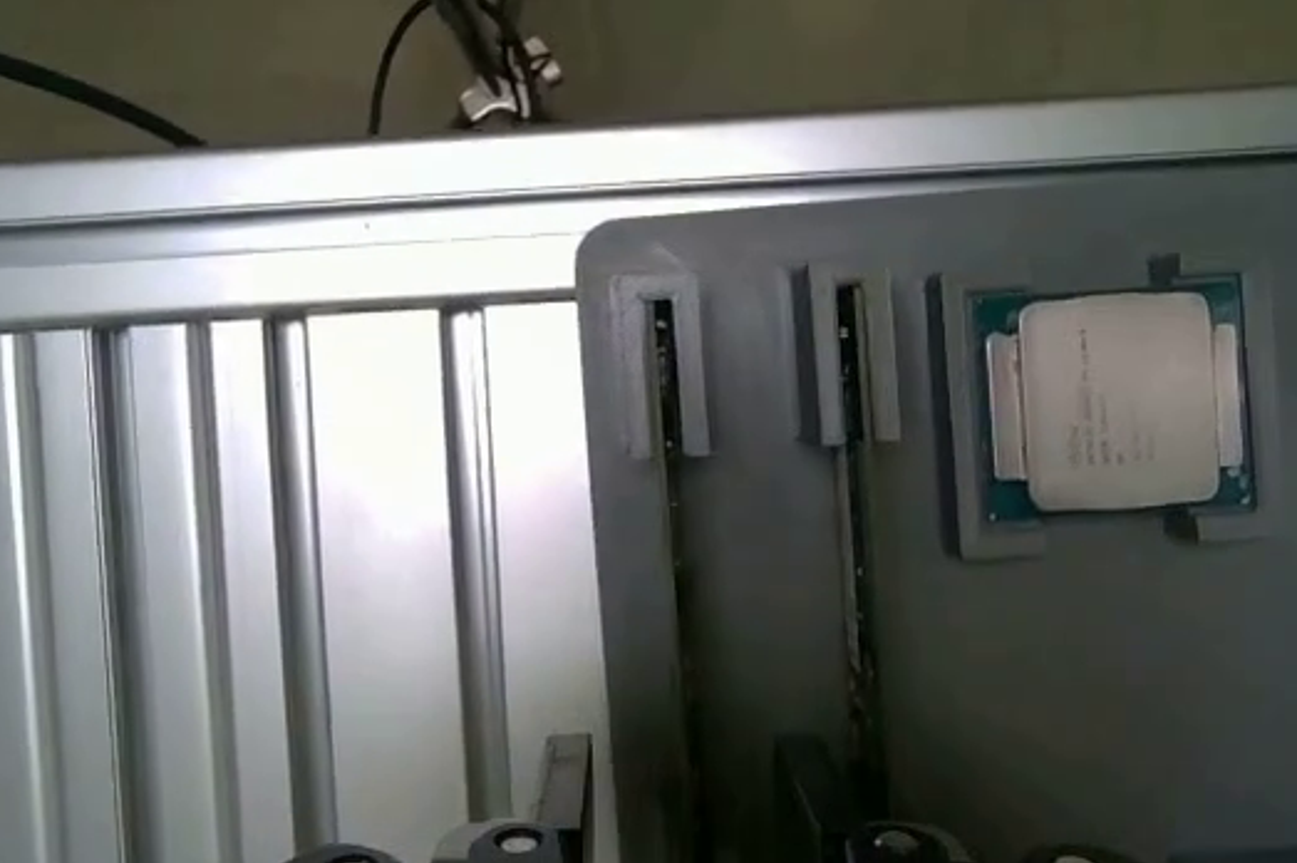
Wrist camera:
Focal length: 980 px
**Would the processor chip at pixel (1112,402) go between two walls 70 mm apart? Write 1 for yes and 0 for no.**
1

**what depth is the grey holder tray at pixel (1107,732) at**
20.4 cm.

